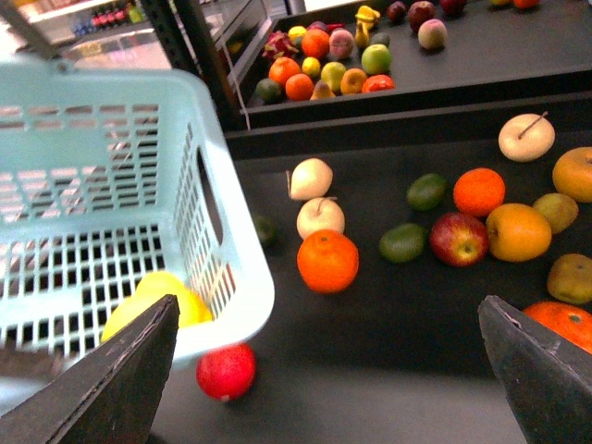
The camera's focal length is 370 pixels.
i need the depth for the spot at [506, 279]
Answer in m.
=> About 0.546 m.
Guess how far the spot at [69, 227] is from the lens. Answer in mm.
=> About 438 mm.
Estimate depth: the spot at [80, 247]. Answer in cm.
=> About 44.6 cm.
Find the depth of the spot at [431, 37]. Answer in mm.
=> About 1058 mm.
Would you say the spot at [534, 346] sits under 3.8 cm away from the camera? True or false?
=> False.
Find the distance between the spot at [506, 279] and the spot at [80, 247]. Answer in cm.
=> About 58.7 cm.
